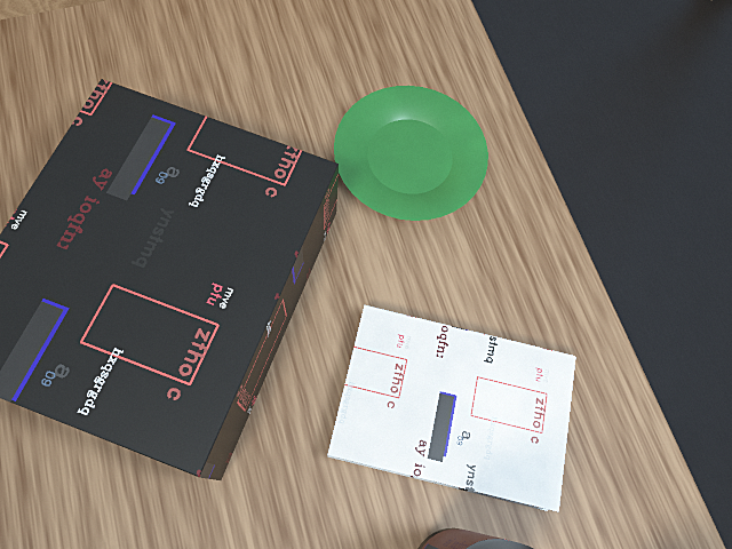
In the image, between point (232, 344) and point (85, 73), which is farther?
point (85, 73)

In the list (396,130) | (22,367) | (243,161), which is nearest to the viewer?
(22,367)

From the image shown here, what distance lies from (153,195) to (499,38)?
1242 mm

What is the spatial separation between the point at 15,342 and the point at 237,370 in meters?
0.15

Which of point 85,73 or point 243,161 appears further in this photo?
point 85,73

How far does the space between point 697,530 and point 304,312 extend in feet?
1.20

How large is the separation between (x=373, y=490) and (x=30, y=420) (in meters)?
0.28

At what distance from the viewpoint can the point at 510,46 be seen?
4.826 ft

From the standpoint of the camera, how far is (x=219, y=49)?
619mm

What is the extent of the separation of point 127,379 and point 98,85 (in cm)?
24.4

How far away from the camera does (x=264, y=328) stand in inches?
16.90

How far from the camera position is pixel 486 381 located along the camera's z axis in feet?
1.62

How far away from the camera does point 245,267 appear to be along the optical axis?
444 mm

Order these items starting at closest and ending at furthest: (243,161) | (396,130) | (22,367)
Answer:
(22,367) < (243,161) < (396,130)

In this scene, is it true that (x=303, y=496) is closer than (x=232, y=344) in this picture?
No

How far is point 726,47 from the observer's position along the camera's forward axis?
151.5 cm

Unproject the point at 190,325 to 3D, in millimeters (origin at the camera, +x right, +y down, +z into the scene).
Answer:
(-124, 36, 426)

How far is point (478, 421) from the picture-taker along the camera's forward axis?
1.579ft

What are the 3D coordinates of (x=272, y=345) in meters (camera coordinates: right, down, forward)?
(-0.075, 0.057, 0.485)

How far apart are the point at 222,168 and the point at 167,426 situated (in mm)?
196

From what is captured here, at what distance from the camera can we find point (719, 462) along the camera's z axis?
3.801 feet

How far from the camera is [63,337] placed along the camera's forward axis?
16.42 inches

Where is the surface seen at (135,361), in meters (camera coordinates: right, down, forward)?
(-0.158, 0.060, 0.415)
